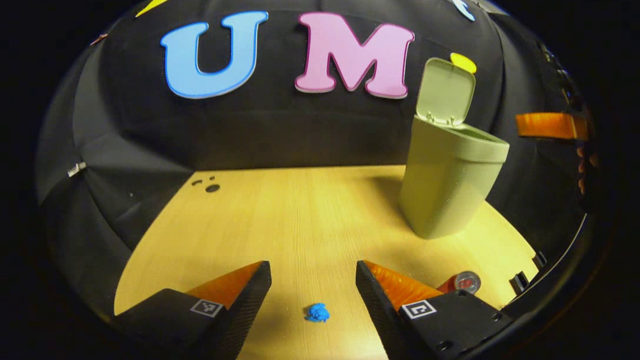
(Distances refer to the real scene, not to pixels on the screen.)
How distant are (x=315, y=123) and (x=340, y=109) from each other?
0.093m

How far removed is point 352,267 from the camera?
0.321m

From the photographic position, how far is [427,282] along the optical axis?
26.7cm

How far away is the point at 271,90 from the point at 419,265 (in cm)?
60.4

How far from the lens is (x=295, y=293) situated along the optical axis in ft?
0.875

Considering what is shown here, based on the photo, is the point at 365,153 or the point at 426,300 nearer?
the point at 426,300

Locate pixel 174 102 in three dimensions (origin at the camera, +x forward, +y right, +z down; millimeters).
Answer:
(397, -439, -272)

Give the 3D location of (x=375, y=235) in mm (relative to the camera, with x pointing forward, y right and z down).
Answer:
(400, 128, 143)

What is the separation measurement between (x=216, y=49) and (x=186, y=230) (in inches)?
21.67

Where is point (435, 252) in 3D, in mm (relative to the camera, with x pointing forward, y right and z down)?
(339, 262, 183)

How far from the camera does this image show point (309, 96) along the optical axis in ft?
1.598

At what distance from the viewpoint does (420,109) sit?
1.283 feet

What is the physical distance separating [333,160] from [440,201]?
1.316 ft

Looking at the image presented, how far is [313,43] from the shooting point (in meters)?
0.375

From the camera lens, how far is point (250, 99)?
1.517 ft

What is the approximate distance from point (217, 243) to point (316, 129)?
1.497ft

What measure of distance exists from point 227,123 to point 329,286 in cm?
55.1

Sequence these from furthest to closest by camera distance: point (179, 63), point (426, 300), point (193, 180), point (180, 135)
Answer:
point (193, 180)
point (180, 135)
point (179, 63)
point (426, 300)

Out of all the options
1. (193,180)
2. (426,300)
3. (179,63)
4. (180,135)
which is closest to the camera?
(426,300)

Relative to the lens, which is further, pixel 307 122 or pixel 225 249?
pixel 307 122

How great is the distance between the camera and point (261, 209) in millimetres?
475

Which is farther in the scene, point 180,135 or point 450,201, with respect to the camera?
point 180,135

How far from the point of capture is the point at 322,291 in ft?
0.895
